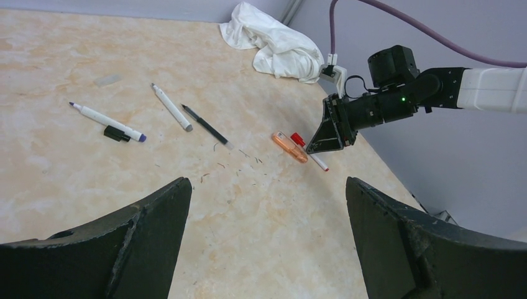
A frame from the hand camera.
Query: Say the purple-tipped pen at pixel (107, 122) is blown rightward. Does it drift toward the edge or the middle of the image?
[A] the edge
[B] the middle
Result: B
Query: Which direction, right or left, should a viewer glance to move from the thin dark pen at pixel (209, 126) over to the purple-tipped pen at pixel (107, 122) in this picture?
[A] right
[B] left
Result: B
Query: Reading the photo right to left like a line of Arabic text, do you come to the white pen at pixel (171, 107) after or before the photo's centre?
[A] after
[B] before
Result: A
Query: If someone wants to set a spoon beside the thin dark pen at pixel (209, 126) on the same side as the gripper, which side, left or right, in the camera's view should they use?
[A] left
[B] right
Result: B
